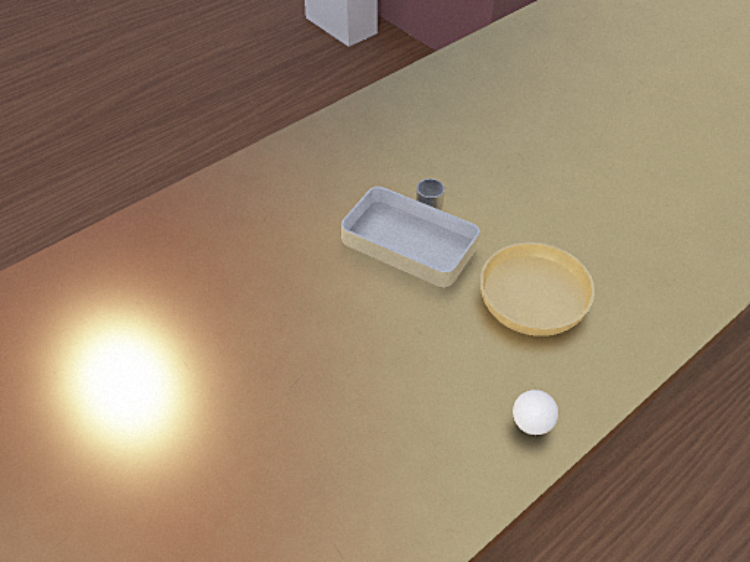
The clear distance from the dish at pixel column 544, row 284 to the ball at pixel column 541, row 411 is 8.1 centimetres.
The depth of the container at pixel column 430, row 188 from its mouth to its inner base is 2.6 centimetres.
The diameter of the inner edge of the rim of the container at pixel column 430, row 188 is 3.1 centimetres.
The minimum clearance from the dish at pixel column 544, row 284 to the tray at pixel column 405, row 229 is 2.4 centimetres.
